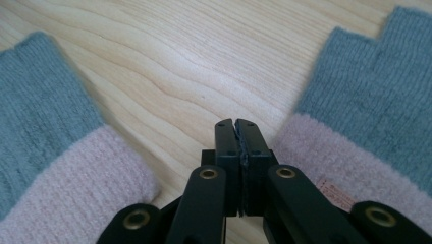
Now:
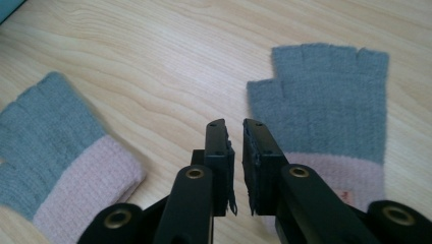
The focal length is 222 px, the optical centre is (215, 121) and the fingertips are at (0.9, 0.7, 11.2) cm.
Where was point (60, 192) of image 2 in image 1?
[29, 208]
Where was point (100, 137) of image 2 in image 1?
[96, 128]
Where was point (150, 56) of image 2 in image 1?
[173, 21]
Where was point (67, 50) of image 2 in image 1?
[61, 6]
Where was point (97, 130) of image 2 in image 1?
[92, 117]
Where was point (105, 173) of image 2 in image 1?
[99, 184]
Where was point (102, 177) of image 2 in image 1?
[94, 190]
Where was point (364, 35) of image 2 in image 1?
out of view
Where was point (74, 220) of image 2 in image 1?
out of view
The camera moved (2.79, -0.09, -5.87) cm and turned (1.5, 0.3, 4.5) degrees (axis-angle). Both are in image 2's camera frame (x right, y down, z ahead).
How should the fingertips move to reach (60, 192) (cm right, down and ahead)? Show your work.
Match in image 1: (29, 208)
Lens distortion: small
With the camera's turn undone = (29, 208) rotated by (-1.5, -0.3, -4.5) degrees = (33, 230)
Disparity in y = 230 - 192 = 38 px
Pixels from centre = 230 - 121 = 109 px
Depth = (focal length · move down - pixels from centre · move ahead) / disparity = (222 · (-0.09) - 109 · (-5.87)) / 38 = (-19.98 - (-639.83)) / 38 = 619.85 / 38 = 16.3 cm
Right of the camera = (x - centre x) · depth / focal length = (60 - 215) · 16.3 / 222 = -11.4 cm
Down from the camera = (y - centre y) · depth / focal length = (192 - 121) · 16.3 / 222 = 5.2 cm
Offset = (right, down, depth) - fingertips = (-11.4, 5.2, 16.3) - (0.9, 0.7, 11.2) = (-12.3, 4.5, 5.1) cm
Between the fingers? no
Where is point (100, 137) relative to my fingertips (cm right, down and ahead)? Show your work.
Match in image 1: (96, 128)
Lens distortion: small
With the camera's turn undone = (96, 128) rotated by (-1.5, -0.3, -4.5) degrees = (95, 143)
Disparity in y = 143 - 137 = 6 px, too small to triangulate
Estimated depth ≈ 18.2 cm
Right of the camera = (x - centre x) · depth / focal length = (100 - 215) · 18.2 / 222 = -9.4 cm
Down from the camera = (y - centre y) · depth / focal length = (137 - 121) · 18.2 / 222 = 1.3 cm
Offset = (right, down, depth) - fingertips = (-9.4, 1.3, 18.2) - (0.9, 0.7, 11.2) = (-10.3, 0.6, 7.0) cm
Between the fingers? no
